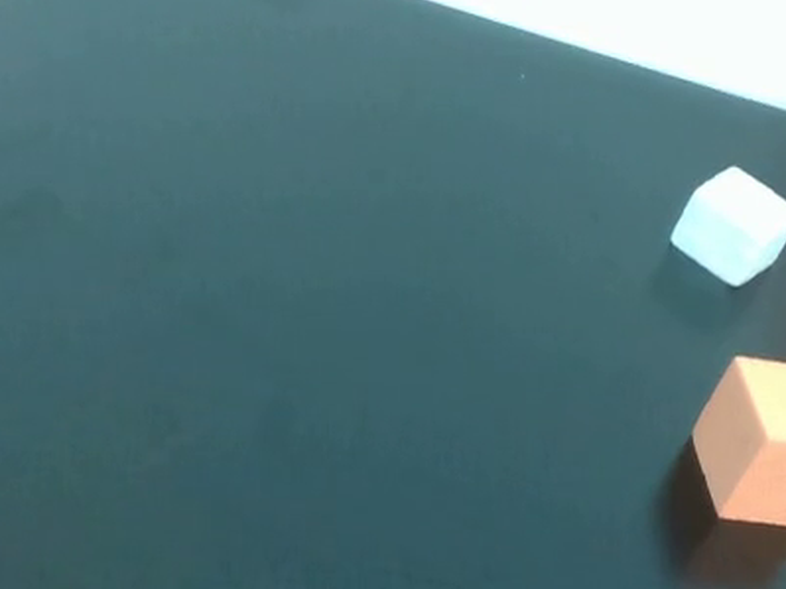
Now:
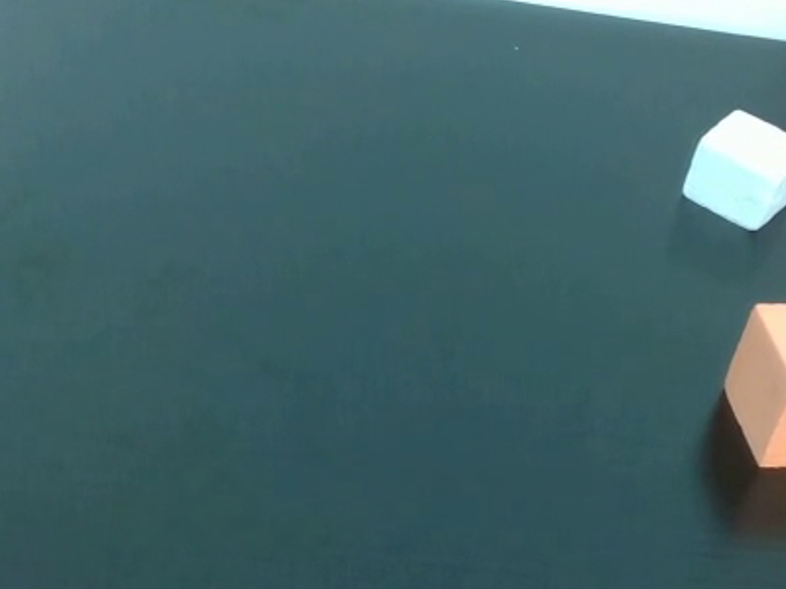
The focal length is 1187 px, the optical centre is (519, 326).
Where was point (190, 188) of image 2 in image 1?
[185, 164]
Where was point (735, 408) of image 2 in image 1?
[701, 457]
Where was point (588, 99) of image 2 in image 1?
[587, 136]
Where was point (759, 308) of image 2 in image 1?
[739, 360]
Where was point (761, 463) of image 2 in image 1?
[720, 514]
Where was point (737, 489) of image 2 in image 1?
[693, 537]
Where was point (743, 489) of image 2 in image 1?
[699, 538]
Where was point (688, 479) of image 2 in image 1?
[647, 520]
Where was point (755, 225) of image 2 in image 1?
[737, 282]
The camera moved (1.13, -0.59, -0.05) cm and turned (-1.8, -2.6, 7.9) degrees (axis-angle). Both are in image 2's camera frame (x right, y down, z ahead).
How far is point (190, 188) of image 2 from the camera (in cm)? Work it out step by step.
Same point in image 1: (185, 164)
Lens distortion: small
With the camera's turn undone = (185, 164) rotated by (1.8, 2.6, -7.9) degrees = (220, 172)
Parallax in x = 220 - 190 = 30 px
Pixels from centre = 220 - 519 = -299 px
Depth = (focal length * move right - pixels from centre * move ahead) / parallax = (1187 * 1.13 - (-299) * (-0.05)) / 30 = (1341.31 - 14.95) / 30 = 1326.36 / 30 = 44.2 cm
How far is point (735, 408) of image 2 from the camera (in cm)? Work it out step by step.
Same point in image 1: (701, 457)
Lens distortion: small
With the camera's turn undone = (701, 457) rotated by (1.8, 2.6, -7.9) degrees = (770, 390)
Parallax in x = 770 - 735 = 35 px
Pixels from centre = 770 - 519 = 251 px
Depth = (focal length * move right - pixels from centre * move ahead) / parallax = (1187 * 1.13 - 251 * (-0.05)) / 35 = (1341.31 - (-12.55)) / 35 = 1353.86 / 35 = 38.7 cm
